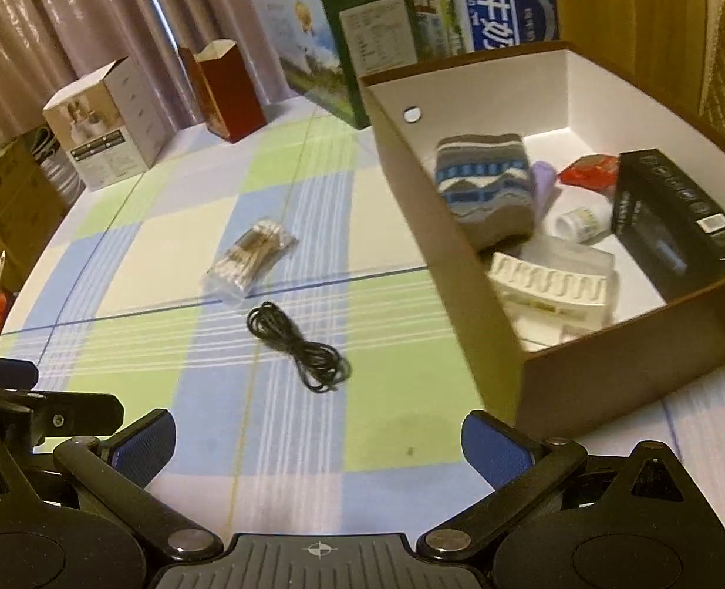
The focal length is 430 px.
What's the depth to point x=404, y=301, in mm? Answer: 356
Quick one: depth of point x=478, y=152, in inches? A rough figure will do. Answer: 15
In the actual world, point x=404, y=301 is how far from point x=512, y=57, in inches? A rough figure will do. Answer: 11
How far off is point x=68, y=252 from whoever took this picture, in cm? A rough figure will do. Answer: 54
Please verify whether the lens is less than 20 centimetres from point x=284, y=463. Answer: No
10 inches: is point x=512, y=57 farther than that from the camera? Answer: Yes
